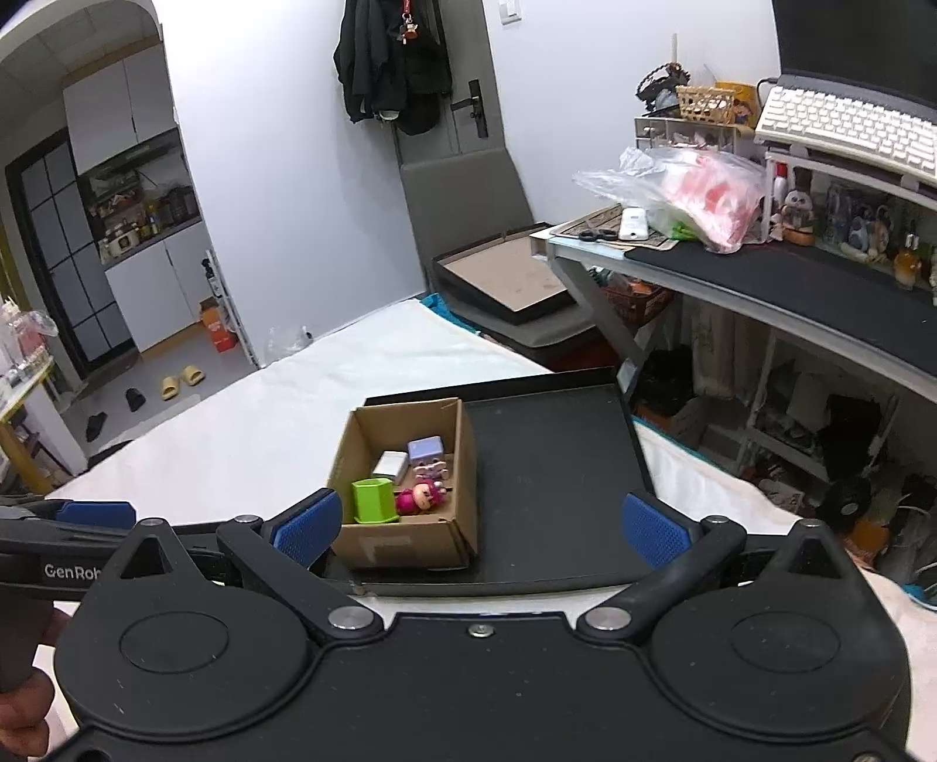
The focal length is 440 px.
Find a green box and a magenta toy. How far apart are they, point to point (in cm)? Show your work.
Green box: at (375, 506), depth ~ 48.3 cm
Magenta toy: at (424, 496), depth ~ 51.0 cm
Difference in the image plane ~ 5.5 cm
Depth difference = 51.0 - 48.3 = 2.7 cm
Distance = sqrt(difference in the image plane**2 + depth difference**2) = sqrt(5.5**2 + 2.7**2) = 6.1 cm
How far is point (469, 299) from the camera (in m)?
1.029
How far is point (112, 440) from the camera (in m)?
1.594
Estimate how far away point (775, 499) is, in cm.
65.9
